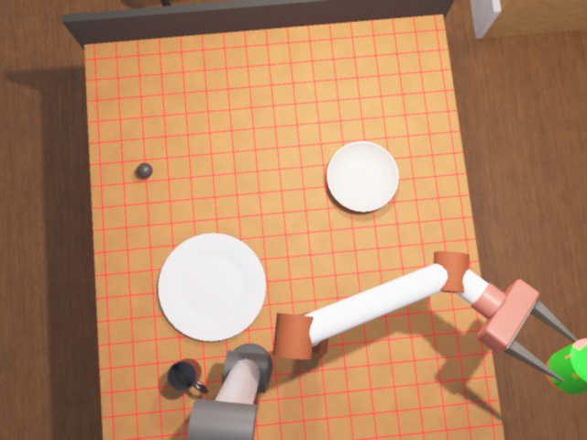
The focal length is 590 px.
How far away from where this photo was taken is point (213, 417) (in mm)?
876

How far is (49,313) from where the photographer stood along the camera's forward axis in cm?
214.1

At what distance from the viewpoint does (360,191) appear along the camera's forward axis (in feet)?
5.023

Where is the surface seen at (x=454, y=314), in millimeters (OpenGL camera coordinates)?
(406, -240, -1489)

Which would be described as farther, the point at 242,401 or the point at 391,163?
the point at 391,163

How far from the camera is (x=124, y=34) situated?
1.553 metres

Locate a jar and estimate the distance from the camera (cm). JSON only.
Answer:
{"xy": [581, 367], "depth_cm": 108.0}

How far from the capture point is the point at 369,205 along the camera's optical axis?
59.30 inches

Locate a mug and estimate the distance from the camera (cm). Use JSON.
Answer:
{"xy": [185, 376], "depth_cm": 145.7}

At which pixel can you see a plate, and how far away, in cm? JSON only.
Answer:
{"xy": [212, 287], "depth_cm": 149.0}

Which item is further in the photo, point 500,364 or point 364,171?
point 500,364

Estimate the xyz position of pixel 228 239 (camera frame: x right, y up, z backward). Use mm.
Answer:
(-163, -50, -1497)

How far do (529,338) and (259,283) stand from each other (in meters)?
1.183

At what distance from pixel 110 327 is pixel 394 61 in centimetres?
101.2

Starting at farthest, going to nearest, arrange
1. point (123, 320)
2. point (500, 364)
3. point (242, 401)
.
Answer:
point (500, 364) → point (123, 320) → point (242, 401)

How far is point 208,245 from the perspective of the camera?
1499 mm

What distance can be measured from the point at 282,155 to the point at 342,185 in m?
0.177

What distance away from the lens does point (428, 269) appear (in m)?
1.170

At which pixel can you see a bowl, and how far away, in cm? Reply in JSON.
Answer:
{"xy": [362, 176], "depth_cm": 153.7}

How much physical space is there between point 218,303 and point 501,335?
2.255ft

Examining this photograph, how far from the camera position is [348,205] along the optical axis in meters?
1.495
